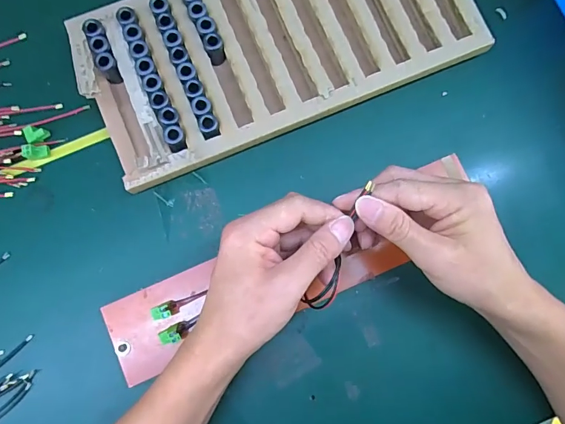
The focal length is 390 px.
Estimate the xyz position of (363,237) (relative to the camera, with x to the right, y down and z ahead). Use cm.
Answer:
(6.2, 2.0, 30.3)

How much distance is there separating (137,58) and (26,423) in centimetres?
33.0

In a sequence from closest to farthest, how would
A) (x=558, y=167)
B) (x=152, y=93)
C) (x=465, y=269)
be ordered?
(x=465, y=269) → (x=152, y=93) → (x=558, y=167)

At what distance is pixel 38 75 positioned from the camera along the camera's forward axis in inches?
14.96

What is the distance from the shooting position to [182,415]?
10.64 inches

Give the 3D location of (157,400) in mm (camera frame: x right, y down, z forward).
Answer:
(-85, 128, 269)

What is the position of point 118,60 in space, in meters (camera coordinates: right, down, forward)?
(-0.149, -0.137, 0.358)

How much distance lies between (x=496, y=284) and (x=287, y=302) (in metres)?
0.142

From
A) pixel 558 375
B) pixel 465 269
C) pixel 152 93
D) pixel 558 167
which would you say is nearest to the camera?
pixel 465 269

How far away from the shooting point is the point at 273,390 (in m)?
0.347

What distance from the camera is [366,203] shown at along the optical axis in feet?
0.910

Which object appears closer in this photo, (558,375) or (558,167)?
(558,375)

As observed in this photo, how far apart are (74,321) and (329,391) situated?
23.3 centimetres

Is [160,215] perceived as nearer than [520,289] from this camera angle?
No

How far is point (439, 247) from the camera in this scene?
265 millimetres

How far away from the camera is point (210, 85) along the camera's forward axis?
0.358m

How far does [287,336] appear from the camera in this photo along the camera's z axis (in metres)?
0.354

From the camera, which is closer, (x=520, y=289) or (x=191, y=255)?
(x=520, y=289)

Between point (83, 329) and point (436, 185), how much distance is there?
31.7cm

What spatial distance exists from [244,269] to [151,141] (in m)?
0.156

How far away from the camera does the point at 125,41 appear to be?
35.9cm

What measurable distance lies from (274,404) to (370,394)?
8.4 cm

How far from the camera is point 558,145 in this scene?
38.2cm
